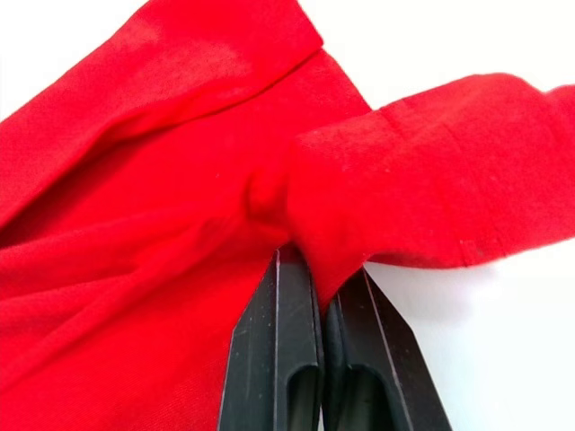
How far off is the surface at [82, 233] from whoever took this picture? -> Approximately 10.8 centimetres.
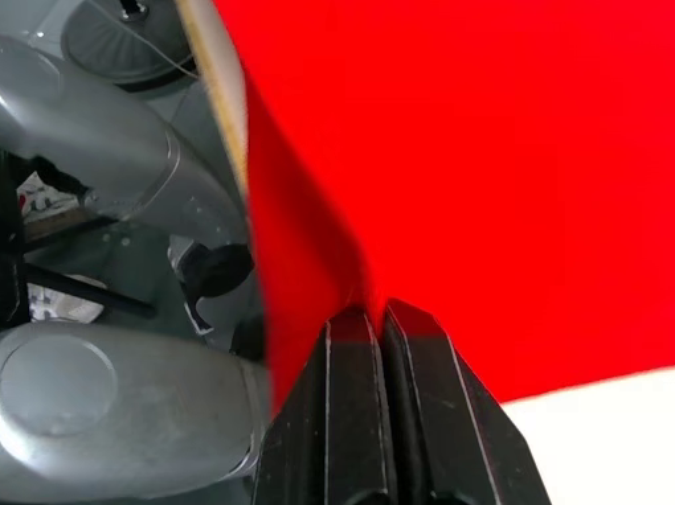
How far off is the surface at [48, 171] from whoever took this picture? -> Approximately 39.5 centimetres.
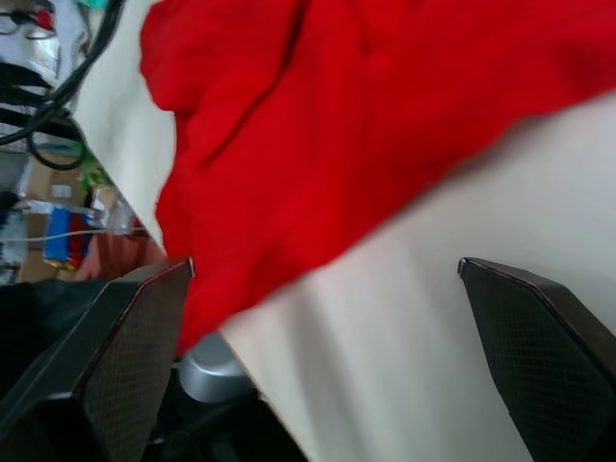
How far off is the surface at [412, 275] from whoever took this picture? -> Approximately 11.6 centimetres.
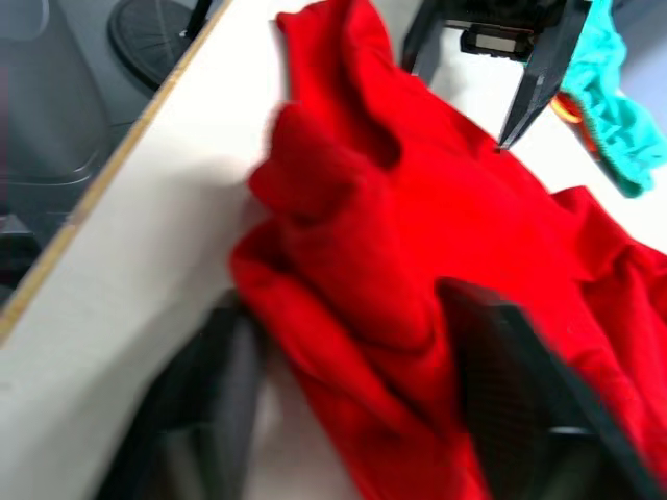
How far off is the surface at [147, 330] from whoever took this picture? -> Approximately 8.7 centimetres.
